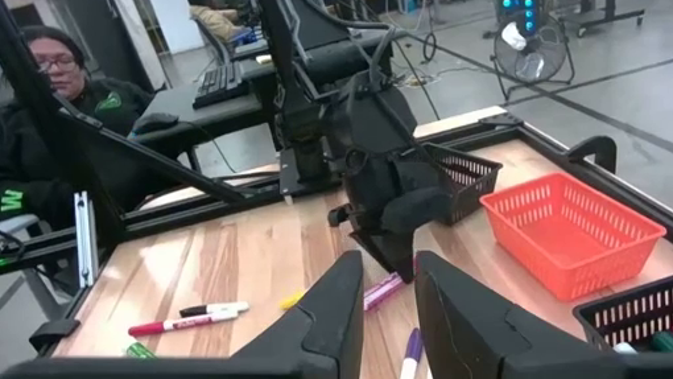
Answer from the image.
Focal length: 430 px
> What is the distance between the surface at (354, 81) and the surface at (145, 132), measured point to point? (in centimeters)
85.1 cm
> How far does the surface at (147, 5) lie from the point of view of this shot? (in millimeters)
4352 mm
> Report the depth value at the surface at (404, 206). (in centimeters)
42.2 cm
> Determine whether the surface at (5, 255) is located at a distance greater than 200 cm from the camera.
no
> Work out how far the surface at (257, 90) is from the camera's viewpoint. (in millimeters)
1122 mm
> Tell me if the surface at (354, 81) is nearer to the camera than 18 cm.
no
